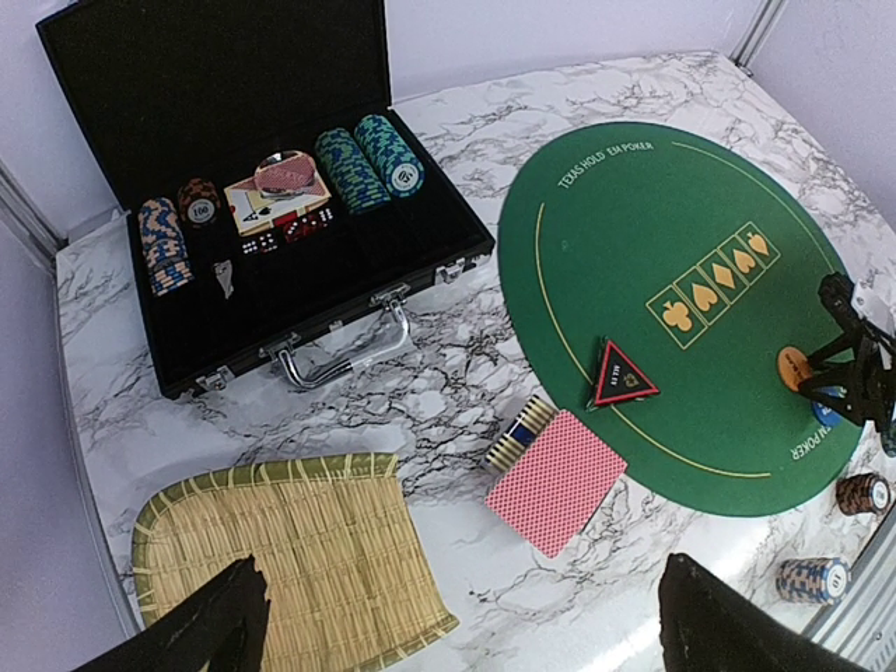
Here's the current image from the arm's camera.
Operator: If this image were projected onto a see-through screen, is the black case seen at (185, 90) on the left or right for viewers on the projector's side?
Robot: left
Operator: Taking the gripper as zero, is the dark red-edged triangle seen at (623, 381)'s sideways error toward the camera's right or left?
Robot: right
